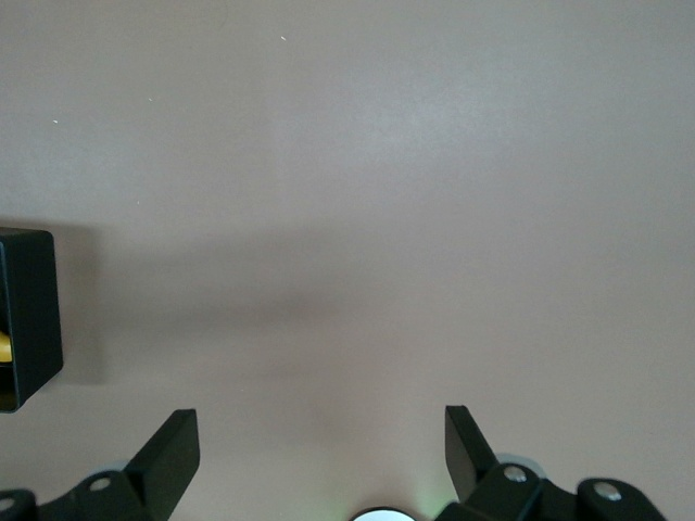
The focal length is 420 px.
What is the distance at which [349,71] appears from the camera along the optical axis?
0.560 m

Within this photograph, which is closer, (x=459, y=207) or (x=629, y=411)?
(x=459, y=207)

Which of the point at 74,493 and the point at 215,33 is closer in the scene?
the point at 74,493

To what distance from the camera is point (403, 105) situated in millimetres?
568

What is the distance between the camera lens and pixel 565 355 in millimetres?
642

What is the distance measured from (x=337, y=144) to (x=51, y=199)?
1.378ft

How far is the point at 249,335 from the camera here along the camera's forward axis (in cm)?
64.3

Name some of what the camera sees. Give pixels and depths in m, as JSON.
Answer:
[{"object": "box", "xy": [28, 315], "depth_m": 0.558}]

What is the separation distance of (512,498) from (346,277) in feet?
1.734

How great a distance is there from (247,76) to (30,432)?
2.195 ft

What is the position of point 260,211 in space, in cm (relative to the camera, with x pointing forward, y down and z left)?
(60.2, -7.3, 12.9)

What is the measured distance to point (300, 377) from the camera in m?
0.657

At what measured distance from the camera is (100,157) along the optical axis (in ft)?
1.929

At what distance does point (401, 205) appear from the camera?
0.598 metres

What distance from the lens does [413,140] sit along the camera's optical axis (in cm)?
57.8

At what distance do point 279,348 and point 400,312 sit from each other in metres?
0.193

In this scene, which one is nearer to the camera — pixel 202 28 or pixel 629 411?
pixel 202 28

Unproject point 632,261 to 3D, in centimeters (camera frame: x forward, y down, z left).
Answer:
(60.9, -0.2, -41.3)
